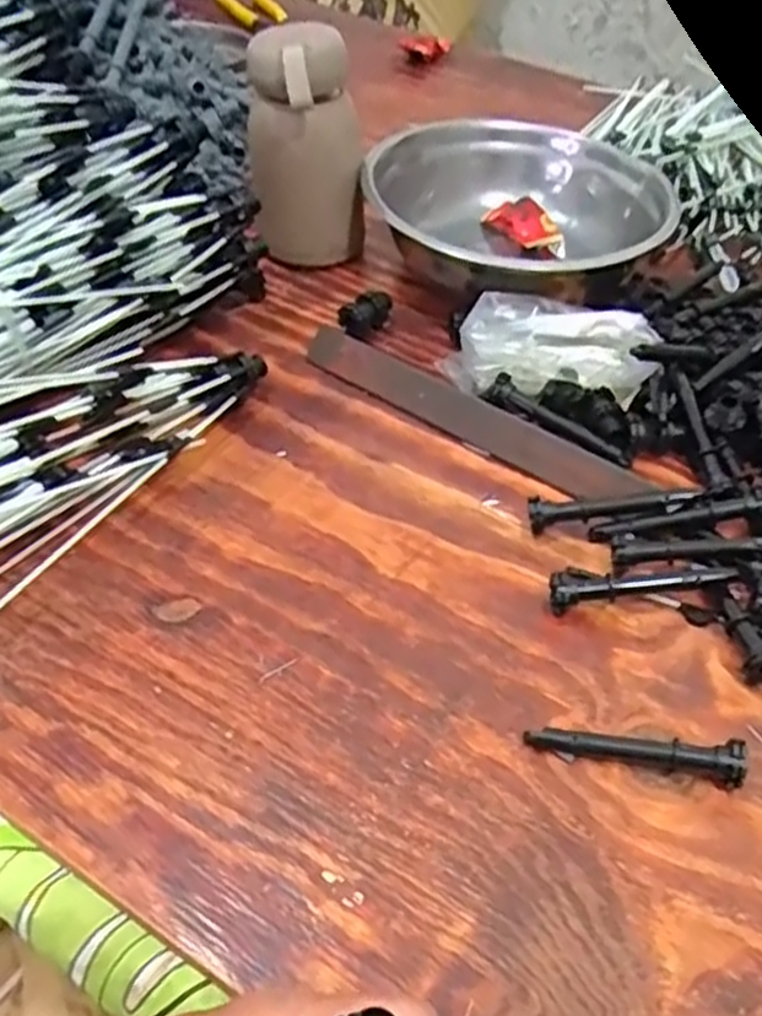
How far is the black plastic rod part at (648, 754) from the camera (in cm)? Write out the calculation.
Endpoints: (526, 745), (747, 759)
True size ≈ 9.8 cm
Size in pixels = √((747 − 526)² + (759 − 745)²) = 221 px
Focal length ≈ 870 px
Distance = focal length × true size ÷ size in pixels = 870 × 9.8 ÷ 221 = 38.6 cm
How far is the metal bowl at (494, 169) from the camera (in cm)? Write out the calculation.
Endpoints: (362, 192), (681, 218)
True size ≈ 23.7 cm
Size in pixels = √((681 − 362)² + (218 − 192)²) = 320 px
Distance = focal length × true size ÷ size in pixels = 870 × 23.7 ÷ 320 = 64.4 cm
